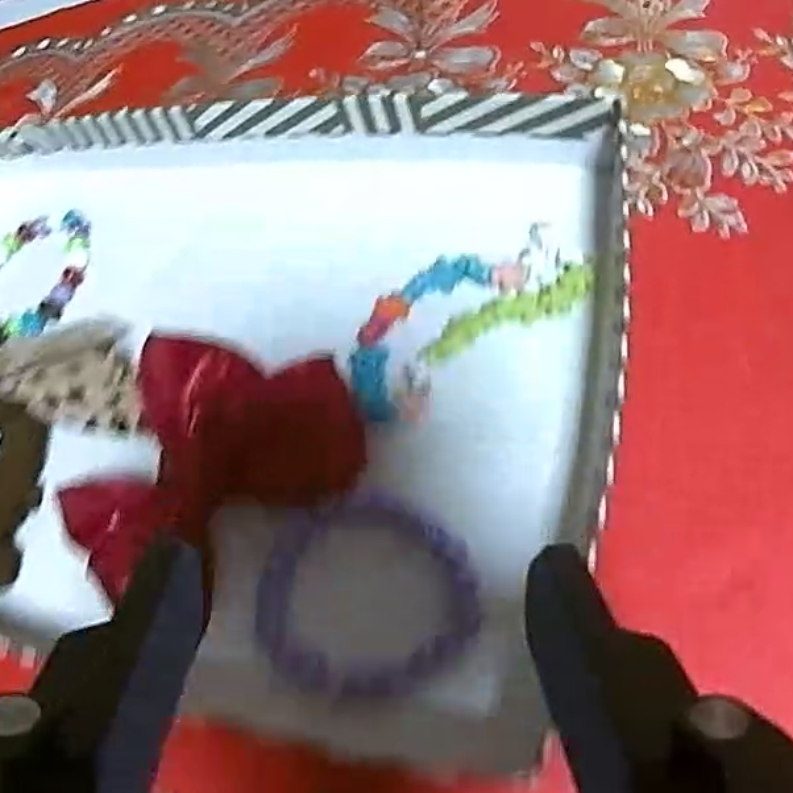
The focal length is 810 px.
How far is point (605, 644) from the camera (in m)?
0.093
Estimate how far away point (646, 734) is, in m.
0.078
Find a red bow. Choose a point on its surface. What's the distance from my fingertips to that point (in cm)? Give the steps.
Where the fingertips would meet: pixel (362, 574), depth ≈ 12.9 cm
Red bow: pixel (248, 436), depth ≈ 25.8 cm
Forward = object depth - fingertip depth = 25.8 - 12.9 = 12.9 cm
Right of the fingertips ≈ -3.6 cm
Down from the fingertips ≈ -0.9 cm
Distance = sqrt(forward^2 + right^2 + down^2) = sqrt(12.9^2 + (-3.6)^2 + (-0.9)^2) = 13.4 cm
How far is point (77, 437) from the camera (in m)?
0.301
